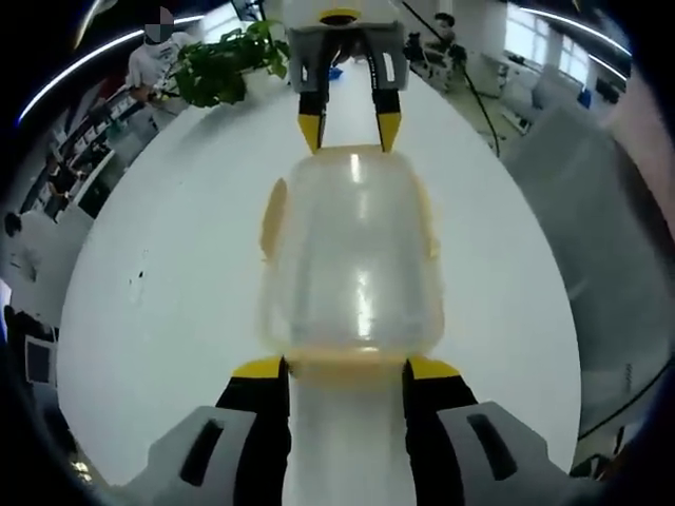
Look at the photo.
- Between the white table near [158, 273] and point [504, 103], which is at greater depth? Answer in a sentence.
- When the white table near [158, 273] and point [504, 103] are compared by camera distance, the farther is point [504, 103].
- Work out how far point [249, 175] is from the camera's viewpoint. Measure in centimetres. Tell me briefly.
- The camera is separated from point [249, 175] by 31.4 centimetres.
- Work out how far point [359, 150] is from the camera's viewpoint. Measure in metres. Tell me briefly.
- The depth of point [359, 150] is 0.199 metres.
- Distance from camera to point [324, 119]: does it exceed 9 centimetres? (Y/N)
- Y
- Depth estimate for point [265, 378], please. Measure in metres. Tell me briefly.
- From the lens, point [265, 378] is about 0.081 metres away.
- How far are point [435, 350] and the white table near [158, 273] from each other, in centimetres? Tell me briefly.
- Straight-line distance, point [435, 350] to the white table near [158, 273]: 35.1 centimetres.
